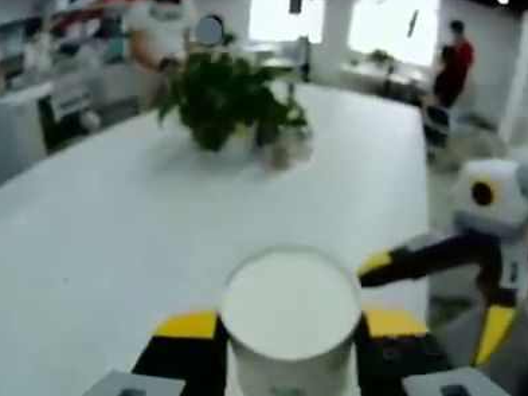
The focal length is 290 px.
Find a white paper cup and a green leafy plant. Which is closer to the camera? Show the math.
White paper cup: pixel (290, 309), depth ≈ 9.2 cm
Green leafy plant: pixel (222, 93), depth ≈ 64.1 cm
Depths: 9.2 < 64.1
Closer: white paper cup
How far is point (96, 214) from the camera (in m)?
0.560
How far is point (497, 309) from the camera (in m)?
0.159
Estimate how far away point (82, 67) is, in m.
2.049
